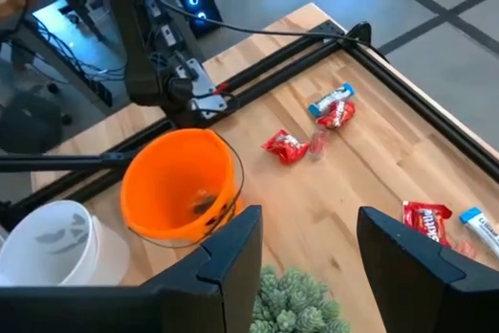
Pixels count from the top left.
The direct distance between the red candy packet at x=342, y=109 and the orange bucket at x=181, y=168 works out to 30cm.
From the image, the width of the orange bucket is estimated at 16cm.
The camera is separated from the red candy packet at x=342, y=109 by 56cm.
